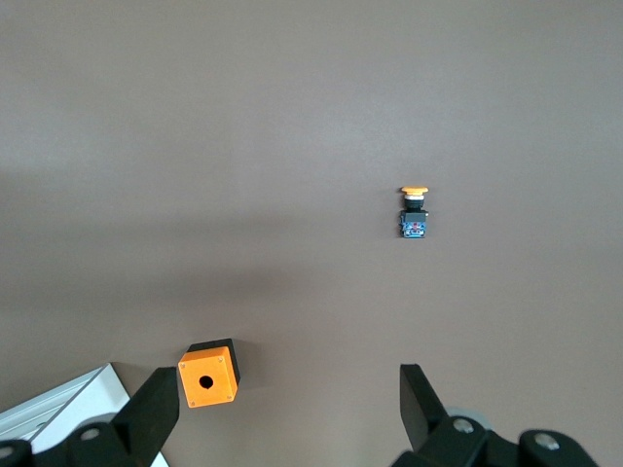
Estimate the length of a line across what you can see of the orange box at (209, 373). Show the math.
True span ~ 9.7 cm
Opposite edges: (204, 342), (214, 403)
Apparent span = sqrt((214 - 204)**2 + (403 - 342)**2) = 62 px
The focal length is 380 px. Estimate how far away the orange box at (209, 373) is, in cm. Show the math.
Distance from the camera = focal length * true span / apparent span = 380 * 9.7 / 62 = 59.5 cm
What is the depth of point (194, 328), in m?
0.624
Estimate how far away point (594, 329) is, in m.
0.626
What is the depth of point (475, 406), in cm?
64.9
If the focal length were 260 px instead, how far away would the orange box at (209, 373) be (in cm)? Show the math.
Distance from the camera = focal length * true span / apparent span = 260 * 9.7 / 62 = 40.7 cm
